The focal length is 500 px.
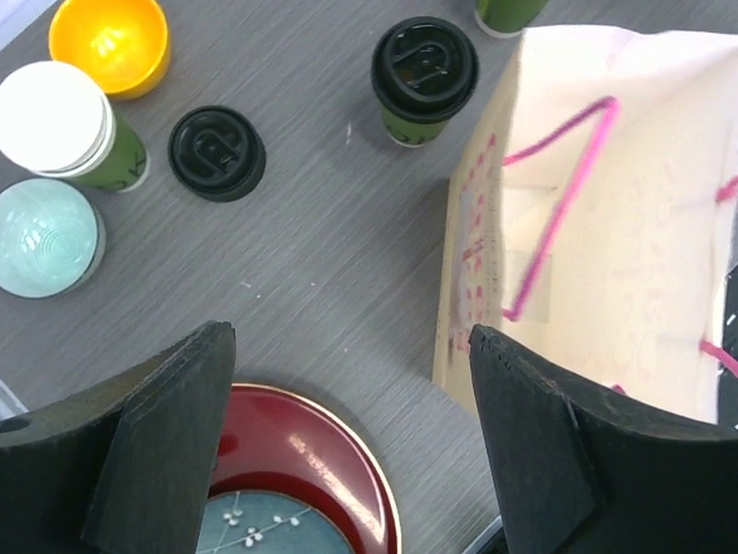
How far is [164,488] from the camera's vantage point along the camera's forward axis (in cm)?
9.6

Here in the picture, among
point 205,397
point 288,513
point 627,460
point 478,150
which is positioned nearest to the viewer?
point 627,460

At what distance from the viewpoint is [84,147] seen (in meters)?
0.379

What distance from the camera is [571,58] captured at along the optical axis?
0.257 m

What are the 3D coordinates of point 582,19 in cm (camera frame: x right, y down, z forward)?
(22.7, -27.4, 52.0)

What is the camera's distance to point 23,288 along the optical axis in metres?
0.441

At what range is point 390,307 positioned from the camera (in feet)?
1.621

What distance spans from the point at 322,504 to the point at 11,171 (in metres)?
0.465

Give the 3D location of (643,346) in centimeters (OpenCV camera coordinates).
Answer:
(16.2, 4.1, 29.2)

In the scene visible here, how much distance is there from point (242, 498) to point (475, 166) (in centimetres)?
35.8

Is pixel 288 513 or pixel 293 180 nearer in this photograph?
pixel 288 513

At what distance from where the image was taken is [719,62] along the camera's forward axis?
0.816 feet

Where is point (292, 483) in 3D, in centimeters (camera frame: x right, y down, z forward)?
(-7.4, 19.8, 47.4)

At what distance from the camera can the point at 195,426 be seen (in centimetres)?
11.4

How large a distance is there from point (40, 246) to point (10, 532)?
1.616 feet

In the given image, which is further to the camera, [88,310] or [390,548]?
[88,310]

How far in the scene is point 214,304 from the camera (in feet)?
1.619

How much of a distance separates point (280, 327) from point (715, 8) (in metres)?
0.567

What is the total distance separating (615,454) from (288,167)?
0.473m

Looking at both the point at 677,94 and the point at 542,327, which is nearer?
the point at 677,94

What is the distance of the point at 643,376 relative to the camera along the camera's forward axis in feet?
0.943

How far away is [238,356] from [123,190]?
0.205 meters

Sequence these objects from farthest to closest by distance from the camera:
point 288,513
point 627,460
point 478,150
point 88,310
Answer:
point 88,310
point 288,513
point 478,150
point 627,460
